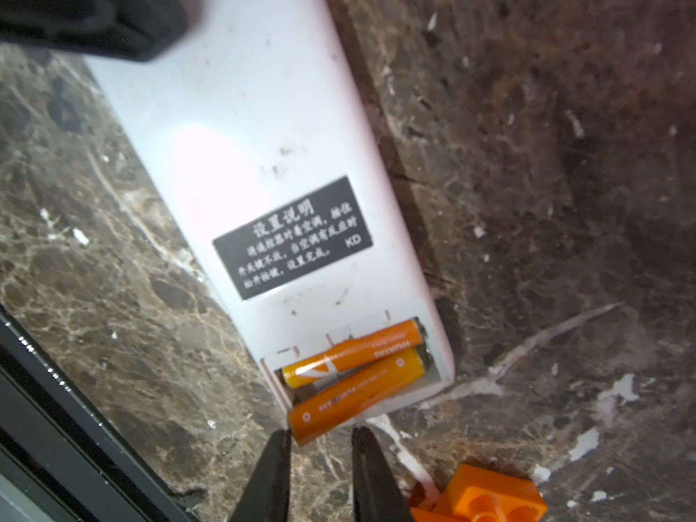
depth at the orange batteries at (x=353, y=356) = 3.5 inches
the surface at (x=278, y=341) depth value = 3.4 inches
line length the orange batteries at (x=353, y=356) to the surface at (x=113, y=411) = 4.0 inches
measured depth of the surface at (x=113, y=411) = 4.6 inches
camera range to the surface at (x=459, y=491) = 4.9 inches
